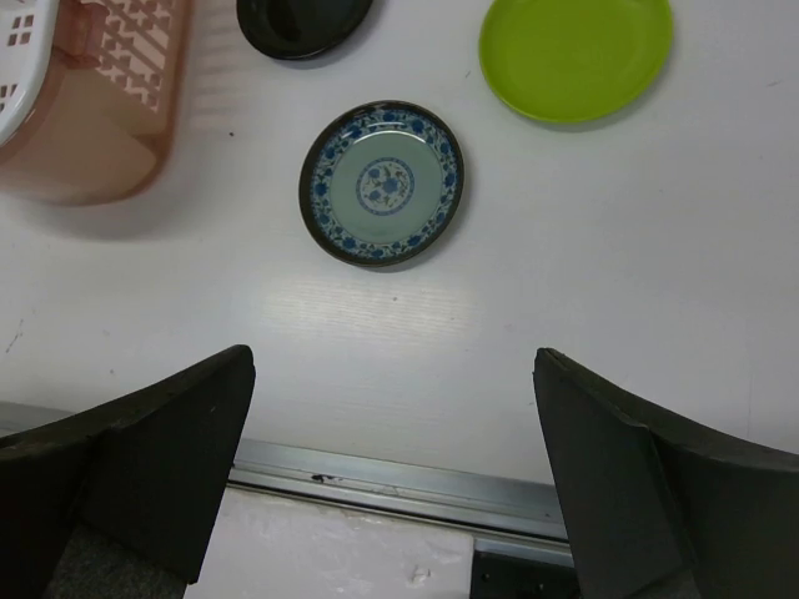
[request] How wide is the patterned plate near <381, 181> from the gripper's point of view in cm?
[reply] 14.8
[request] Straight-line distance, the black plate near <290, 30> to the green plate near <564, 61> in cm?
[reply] 26.5
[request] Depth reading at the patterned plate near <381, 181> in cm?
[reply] 43.9
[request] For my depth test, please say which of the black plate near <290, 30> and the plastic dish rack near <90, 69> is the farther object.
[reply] black plate
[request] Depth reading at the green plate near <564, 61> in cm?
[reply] 40.8
